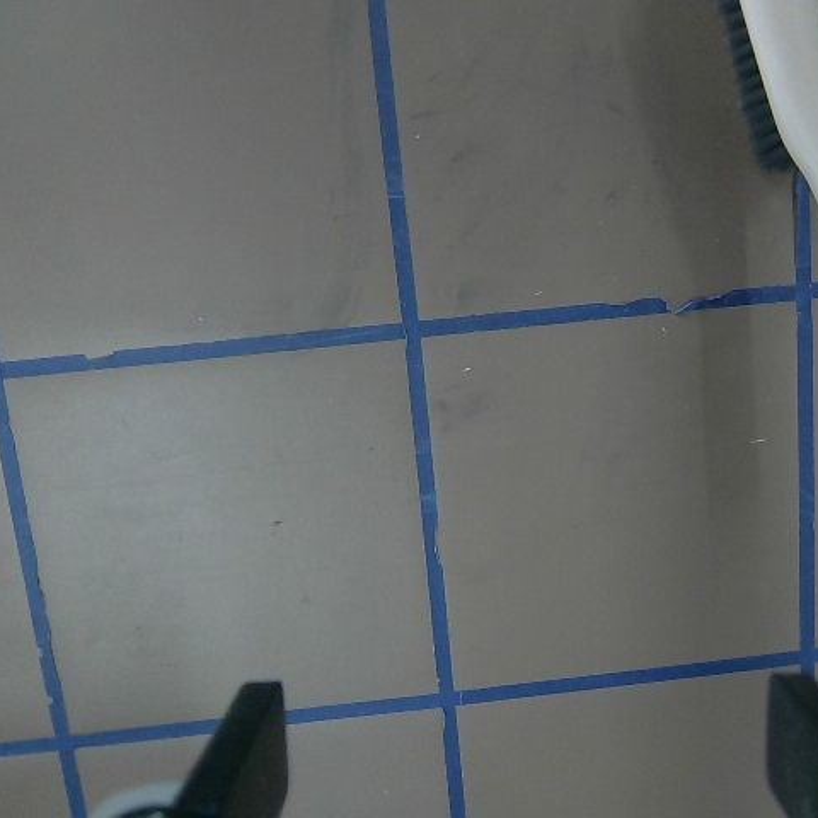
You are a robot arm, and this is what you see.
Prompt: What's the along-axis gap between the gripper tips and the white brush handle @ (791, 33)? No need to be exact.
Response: 10 in

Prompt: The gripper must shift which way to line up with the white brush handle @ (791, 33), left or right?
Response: Right

